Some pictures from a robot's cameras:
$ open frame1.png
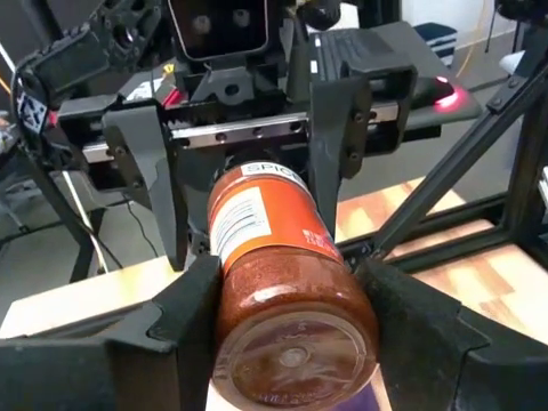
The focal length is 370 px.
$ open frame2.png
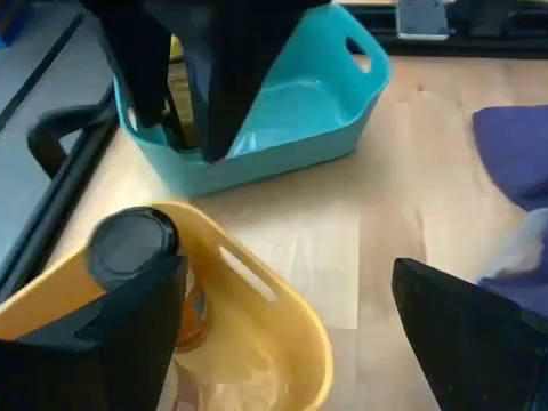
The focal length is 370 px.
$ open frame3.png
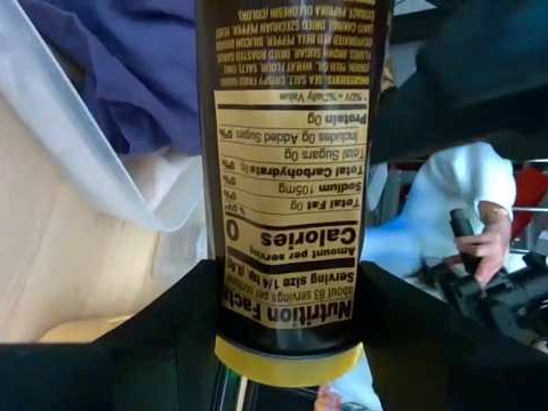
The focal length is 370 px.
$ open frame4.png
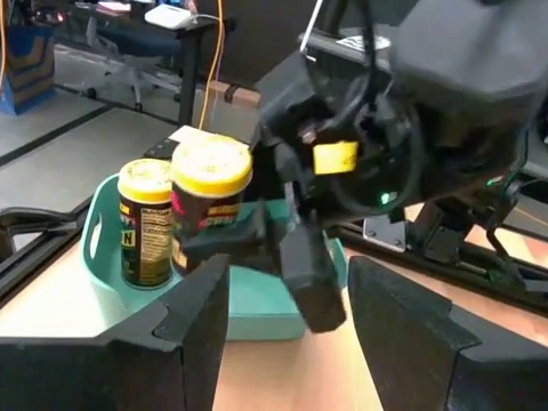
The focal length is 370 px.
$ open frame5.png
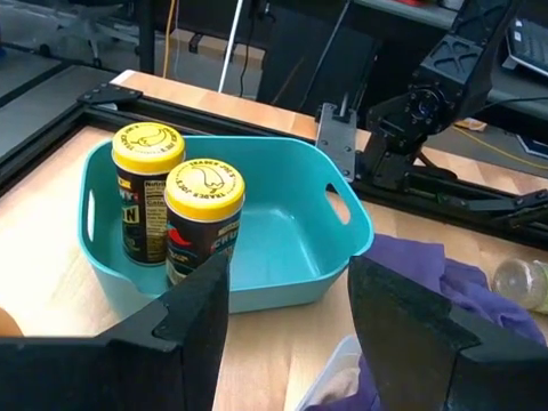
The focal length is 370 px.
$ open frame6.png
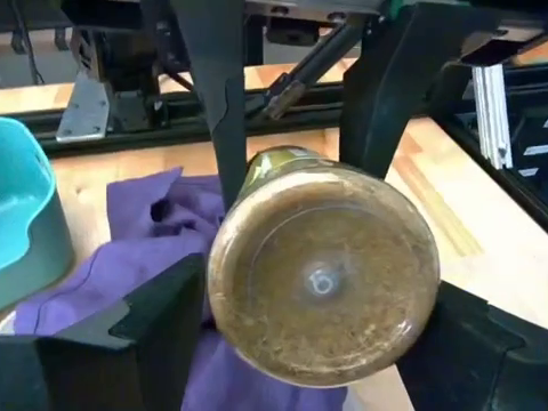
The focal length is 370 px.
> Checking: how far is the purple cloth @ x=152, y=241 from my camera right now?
21.0 cm.
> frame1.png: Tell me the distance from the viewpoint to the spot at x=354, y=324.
8.4 cm.
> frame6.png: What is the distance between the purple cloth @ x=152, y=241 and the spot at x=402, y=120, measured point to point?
15.0 cm.
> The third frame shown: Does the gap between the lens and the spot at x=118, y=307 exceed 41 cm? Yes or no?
No.
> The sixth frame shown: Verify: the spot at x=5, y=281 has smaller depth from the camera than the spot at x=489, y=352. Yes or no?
No.
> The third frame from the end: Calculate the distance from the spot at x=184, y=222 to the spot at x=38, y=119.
247.4 cm.
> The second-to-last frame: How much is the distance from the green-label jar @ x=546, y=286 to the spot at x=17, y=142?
202.3 cm.
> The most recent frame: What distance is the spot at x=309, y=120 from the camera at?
42.6 cm.
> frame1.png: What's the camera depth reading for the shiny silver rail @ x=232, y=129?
19.3 cm.
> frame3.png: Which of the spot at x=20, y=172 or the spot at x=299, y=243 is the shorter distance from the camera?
The spot at x=299, y=243.
